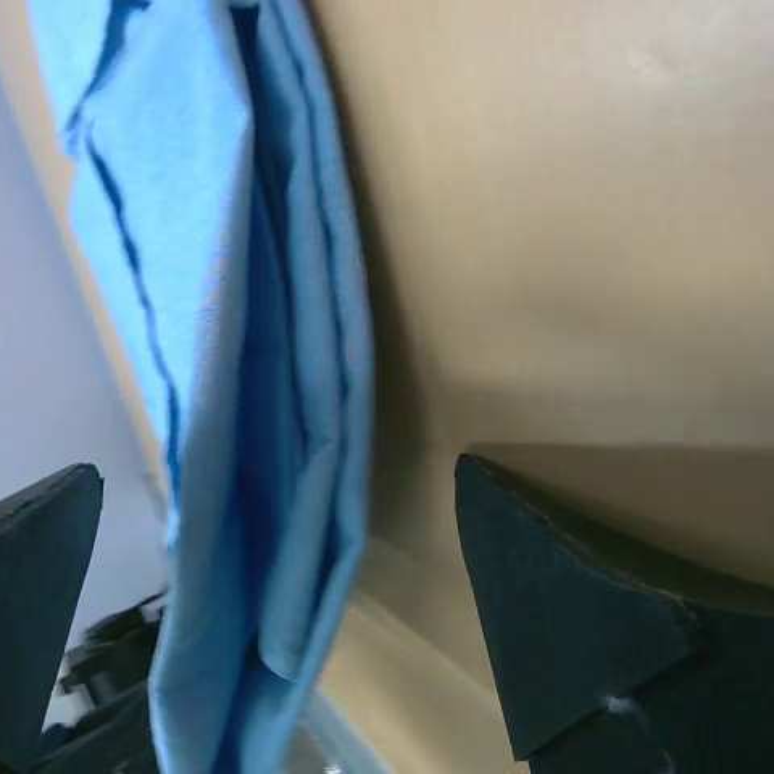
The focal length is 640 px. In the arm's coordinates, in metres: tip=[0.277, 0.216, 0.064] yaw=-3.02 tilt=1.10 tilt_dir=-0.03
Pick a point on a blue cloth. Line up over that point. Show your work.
Blue cloth: at (187, 189)
Spot straight below the gripper: (317, 458)
Error right in the image ~ -0.075 m
Error up in the image ~ 0.037 m
Image right, in the arm's axes = (cos(yaw), sin(yaw)) = (cos(-3.02), sin(-3.02)) = (-0.993, -0.121)
Image up, in the arm's axes = (-sin(yaw), cos(yaw)) = (0.121, -0.993)
Move = error right * image right + error up * image up = -0.075 * (-0.993, -0.121) + 0.037 * (0.121, -0.993) = (0.079, -0.028) m
New position = tip + move = (0.277, 0.216) + (0.079, -0.028) = (0.356, 0.188) m
Distance to move = sqrt(0.079**2 + (-0.028)**2) = 0.084 m
Already lined up (within 0.02 m)? 0.084 >= 0.02, so no
